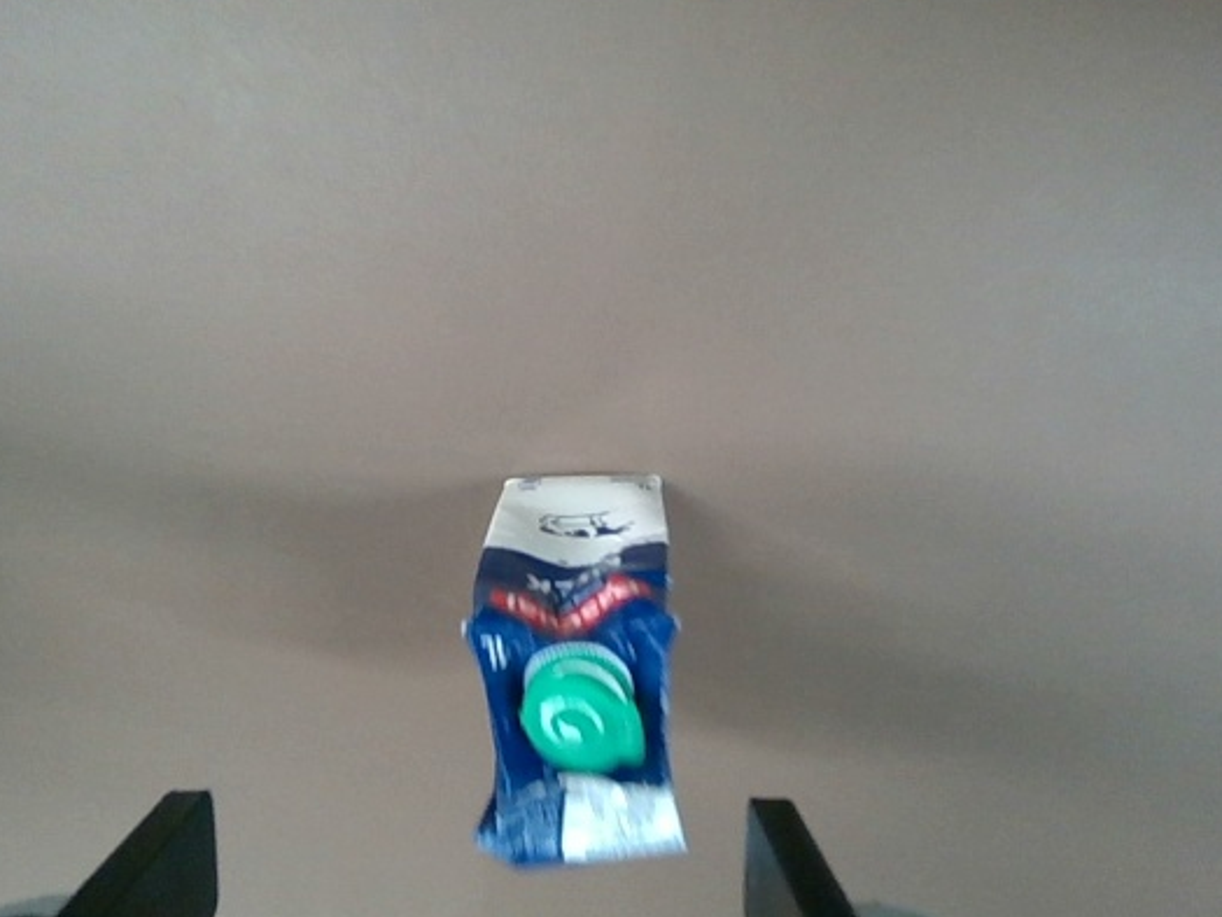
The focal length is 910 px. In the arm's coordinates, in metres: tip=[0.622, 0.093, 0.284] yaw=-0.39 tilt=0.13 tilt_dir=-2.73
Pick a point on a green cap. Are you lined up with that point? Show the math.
Green cap: at (581, 722)
Where the gripper would land: (545, 603)
Offset right in the image: about 0.013 m
Offset up in the image: about -0.022 m
Image right, in the arm's axes = (cos(yaw), sin(yaw)) = (cos(-0.39), sin(-0.39)) = (0.925, -0.380)
Image up, in the arm's axes = (-sin(yaw), cos(yaw)) = (0.380, 0.925)
Move = offset right * image right + offset up * image up = 0.013 * (0.925, -0.380) + (-0.022) * (0.380, 0.925) = (0.004, -0.025) m
Goal = tip + move = (0.622, 0.093) + (0.004, -0.025) = (0.626, 0.068) m
Distance to move = sqrt(0.004^2 + (-0.025)^2) = 0.025 m
Lined up (within 0.02 m)? 0.025 >= 0.02, so no
